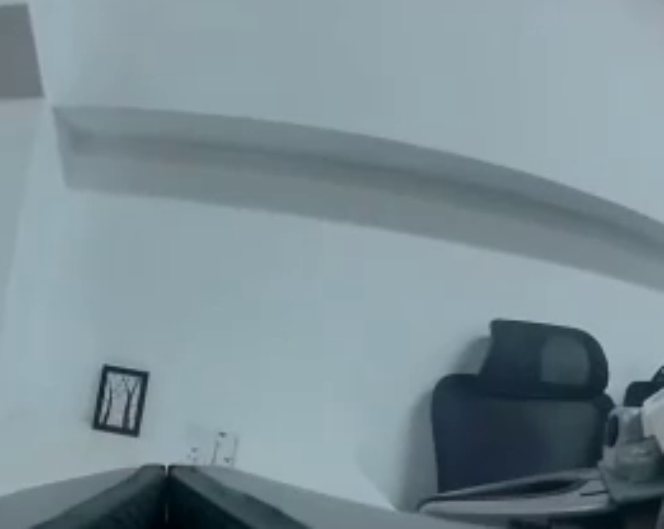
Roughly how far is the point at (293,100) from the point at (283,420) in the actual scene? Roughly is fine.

71 centimeters

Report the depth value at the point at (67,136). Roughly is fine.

73 centimeters

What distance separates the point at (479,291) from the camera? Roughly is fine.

106 centimeters

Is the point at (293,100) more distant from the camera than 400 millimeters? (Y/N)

Y

